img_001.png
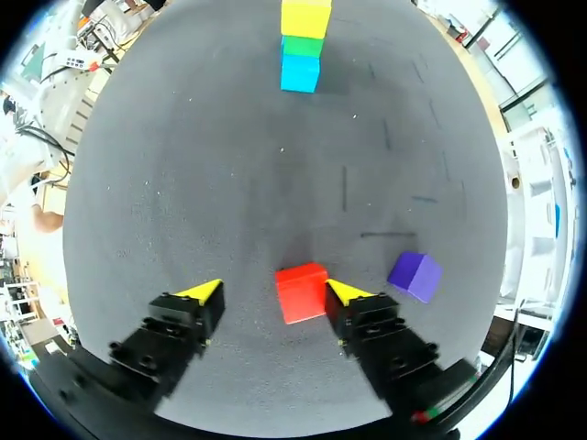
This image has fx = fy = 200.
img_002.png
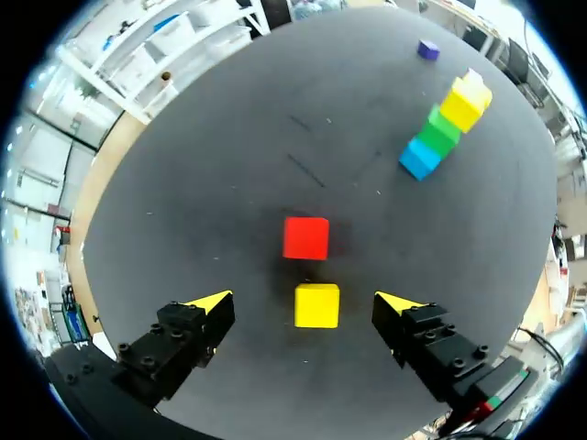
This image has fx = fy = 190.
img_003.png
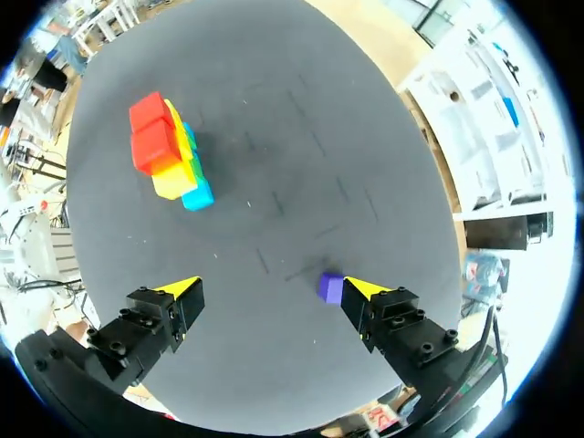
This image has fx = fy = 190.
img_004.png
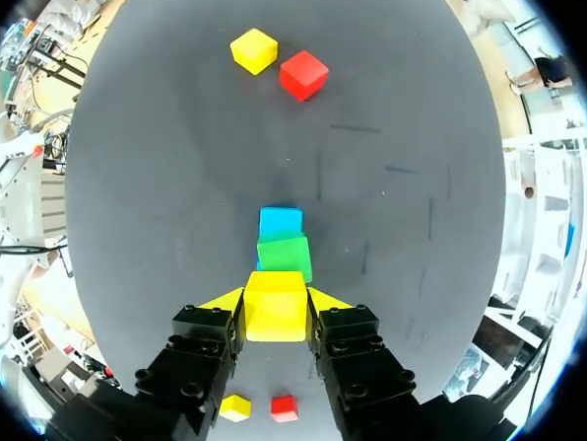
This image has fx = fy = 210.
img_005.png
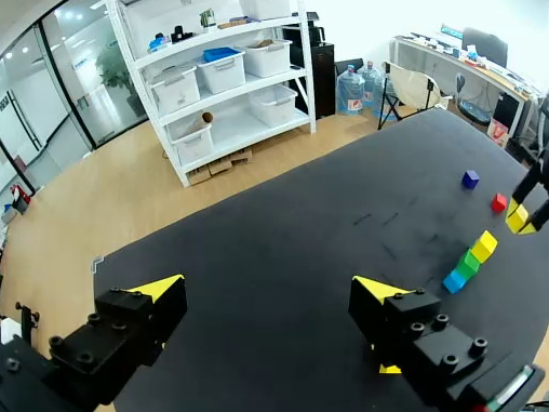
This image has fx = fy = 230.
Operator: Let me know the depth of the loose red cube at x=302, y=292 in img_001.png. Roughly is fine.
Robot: approx. 4 inches
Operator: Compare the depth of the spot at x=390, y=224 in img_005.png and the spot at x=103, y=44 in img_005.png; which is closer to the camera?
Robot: the spot at x=390, y=224 in img_005.png
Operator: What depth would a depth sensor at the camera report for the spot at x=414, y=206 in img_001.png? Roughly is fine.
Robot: approx. 6 inches
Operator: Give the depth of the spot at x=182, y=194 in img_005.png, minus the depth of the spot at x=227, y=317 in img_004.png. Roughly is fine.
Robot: 58 inches
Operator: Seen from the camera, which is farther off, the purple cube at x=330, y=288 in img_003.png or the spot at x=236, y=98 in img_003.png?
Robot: the spot at x=236, y=98 in img_003.png
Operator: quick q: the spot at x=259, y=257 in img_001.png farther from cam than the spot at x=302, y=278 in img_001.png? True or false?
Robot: true
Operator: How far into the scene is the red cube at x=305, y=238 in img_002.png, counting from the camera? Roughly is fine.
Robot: approx. 5 inches
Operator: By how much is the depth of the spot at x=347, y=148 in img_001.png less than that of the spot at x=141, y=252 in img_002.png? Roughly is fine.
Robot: 2 inches
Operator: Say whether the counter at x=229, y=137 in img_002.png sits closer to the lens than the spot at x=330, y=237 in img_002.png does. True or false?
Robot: false
